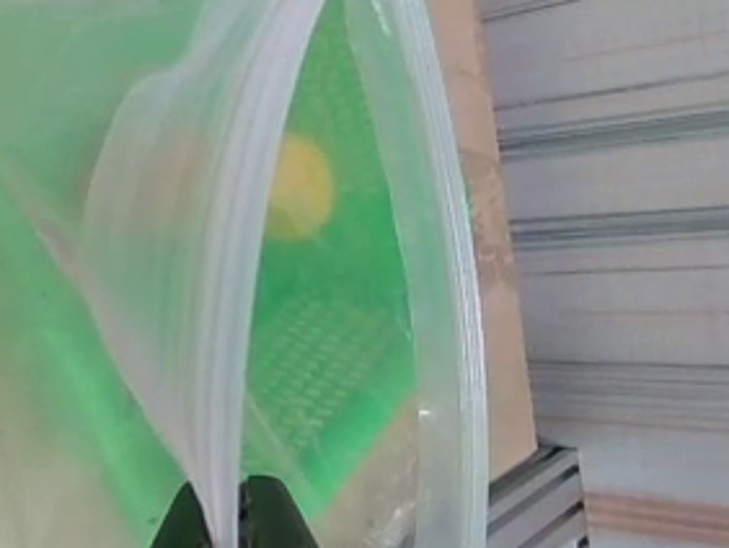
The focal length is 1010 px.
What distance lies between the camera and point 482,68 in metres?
0.76

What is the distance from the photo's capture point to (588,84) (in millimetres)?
801

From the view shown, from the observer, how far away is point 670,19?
75.9 cm

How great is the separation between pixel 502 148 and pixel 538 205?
2.17 inches

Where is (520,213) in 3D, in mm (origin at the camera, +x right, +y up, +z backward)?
(125, 51, -848)

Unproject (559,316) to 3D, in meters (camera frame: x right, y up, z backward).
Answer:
(0.153, -0.032, -0.847)

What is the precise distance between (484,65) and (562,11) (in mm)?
87

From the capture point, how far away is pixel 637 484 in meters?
0.84

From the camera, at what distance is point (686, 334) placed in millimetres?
797

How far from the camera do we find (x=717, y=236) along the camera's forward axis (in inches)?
30.33

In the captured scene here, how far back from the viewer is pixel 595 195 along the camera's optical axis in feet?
2.67

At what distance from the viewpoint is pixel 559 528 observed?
0.83m

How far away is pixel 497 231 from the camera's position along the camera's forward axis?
779 mm

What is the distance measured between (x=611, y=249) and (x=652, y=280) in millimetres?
38

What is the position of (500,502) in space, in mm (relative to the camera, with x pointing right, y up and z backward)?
(94, -161, -759)
